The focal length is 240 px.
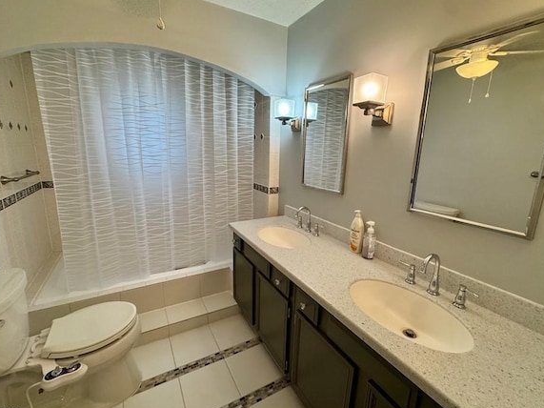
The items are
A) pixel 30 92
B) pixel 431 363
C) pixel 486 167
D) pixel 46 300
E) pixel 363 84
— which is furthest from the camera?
pixel 30 92

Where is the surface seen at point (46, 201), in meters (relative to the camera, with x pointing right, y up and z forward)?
(-2.24, 0.03, 2.34)

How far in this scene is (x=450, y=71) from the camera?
103 cm

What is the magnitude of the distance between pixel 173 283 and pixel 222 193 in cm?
86

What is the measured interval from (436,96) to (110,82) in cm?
193

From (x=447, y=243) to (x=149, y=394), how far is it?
1794 mm

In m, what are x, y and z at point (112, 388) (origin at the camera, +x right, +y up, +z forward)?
(-0.92, -1.06, 1.41)

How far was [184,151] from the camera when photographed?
1977 mm

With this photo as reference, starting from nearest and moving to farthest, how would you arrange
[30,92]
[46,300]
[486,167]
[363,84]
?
1. [486,167]
2. [363,84]
3. [46,300]
4. [30,92]

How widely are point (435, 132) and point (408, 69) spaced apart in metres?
0.35

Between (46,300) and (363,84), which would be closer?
(363,84)

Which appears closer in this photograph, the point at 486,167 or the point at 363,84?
the point at 486,167

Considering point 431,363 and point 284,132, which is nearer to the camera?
point 431,363

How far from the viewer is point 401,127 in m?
1.23

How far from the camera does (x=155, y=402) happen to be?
139 cm

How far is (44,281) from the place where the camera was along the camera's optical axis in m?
1.89

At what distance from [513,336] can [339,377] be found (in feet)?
2.03

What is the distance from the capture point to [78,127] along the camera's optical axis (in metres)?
1.55

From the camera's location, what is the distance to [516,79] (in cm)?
88

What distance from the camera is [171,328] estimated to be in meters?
1.86

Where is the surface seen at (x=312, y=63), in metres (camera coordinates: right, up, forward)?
(0.29, 1.03, 1.77)

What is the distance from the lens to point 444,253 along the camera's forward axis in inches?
43.7

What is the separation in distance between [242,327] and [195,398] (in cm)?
62
